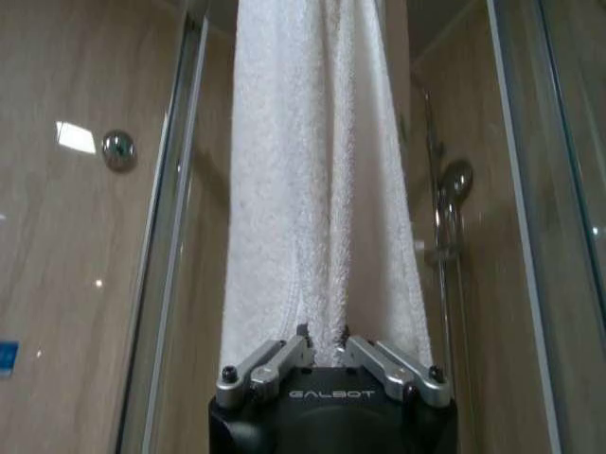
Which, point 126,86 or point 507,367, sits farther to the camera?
point 126,86

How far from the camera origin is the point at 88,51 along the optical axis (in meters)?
0.954

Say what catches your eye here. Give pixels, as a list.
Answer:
- towel (317,190)

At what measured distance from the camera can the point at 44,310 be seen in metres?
0.794

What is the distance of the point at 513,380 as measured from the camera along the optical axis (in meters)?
0.772

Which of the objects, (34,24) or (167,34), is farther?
(167,34)

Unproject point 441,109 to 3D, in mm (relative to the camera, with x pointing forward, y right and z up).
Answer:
(1014, 452, 304)

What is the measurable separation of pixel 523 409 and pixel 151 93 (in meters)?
1.267

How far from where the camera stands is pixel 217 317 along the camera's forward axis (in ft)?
3.194

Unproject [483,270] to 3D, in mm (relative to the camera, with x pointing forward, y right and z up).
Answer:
(876, 510, -82)

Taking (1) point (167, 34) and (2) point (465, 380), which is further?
(1) point (167, 34)

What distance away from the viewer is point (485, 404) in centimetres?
82.3

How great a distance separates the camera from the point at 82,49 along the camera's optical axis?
947 millimetres

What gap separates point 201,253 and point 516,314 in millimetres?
870

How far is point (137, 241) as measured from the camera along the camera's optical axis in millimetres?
910

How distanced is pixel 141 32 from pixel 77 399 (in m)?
0.867

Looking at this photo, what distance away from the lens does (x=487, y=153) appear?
902mm

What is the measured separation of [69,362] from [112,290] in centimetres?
16.2
